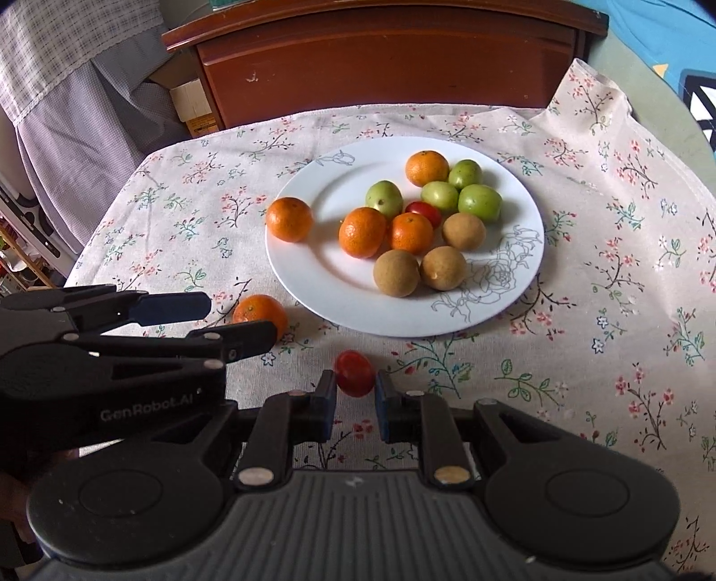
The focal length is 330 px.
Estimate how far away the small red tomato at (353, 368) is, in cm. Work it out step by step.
Real size ≈ 2.2 cm
Edges: (348, 350), (361, 397)
Size in pixels = √((361 - 348)² + (397 - 350)²) = 49 px
Distance from the camera = focal length × real size / size in pixels = 330 × 2.2 / 49 = 14.8 cm
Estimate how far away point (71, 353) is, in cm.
8.7
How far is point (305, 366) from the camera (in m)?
0.190
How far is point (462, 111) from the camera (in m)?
0.326
